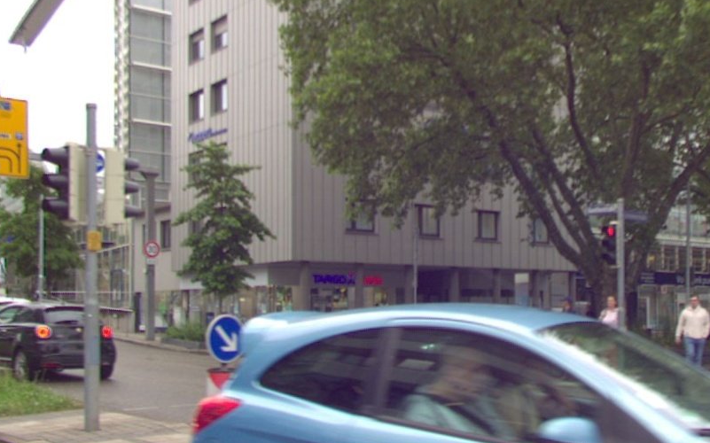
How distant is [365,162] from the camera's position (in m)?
27.4

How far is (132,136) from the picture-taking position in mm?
57422

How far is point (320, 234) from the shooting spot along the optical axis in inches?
1557

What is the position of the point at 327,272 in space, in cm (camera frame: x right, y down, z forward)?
(-125, 245, 4300)

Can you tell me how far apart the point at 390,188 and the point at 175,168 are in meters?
18.0

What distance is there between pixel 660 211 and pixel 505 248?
1502cm

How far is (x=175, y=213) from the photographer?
48.6 metres

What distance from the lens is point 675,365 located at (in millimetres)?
4145

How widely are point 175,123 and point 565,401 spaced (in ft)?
152

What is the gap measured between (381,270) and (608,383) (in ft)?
137

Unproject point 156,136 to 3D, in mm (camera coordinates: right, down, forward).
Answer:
(-12551, -5134, 58235)

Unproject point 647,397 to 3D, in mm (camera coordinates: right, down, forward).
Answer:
(1280, 741, 3726)

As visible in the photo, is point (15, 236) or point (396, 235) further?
point (15, 236)

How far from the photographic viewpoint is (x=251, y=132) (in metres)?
42.2

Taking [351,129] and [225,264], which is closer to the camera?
[351,129]

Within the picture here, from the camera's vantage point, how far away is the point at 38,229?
145ft

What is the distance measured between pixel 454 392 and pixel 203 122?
43.2 metres

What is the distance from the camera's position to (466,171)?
31924 millimetres

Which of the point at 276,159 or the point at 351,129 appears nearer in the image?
the point at 351,129

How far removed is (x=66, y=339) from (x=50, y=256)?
29.9 meters

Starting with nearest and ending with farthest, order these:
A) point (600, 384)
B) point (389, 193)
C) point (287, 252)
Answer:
point (600, 384) → point (389, 193) → point (287, 252)

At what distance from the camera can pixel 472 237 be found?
146 ft

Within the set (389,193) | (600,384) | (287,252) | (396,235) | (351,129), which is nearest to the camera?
(600,384)
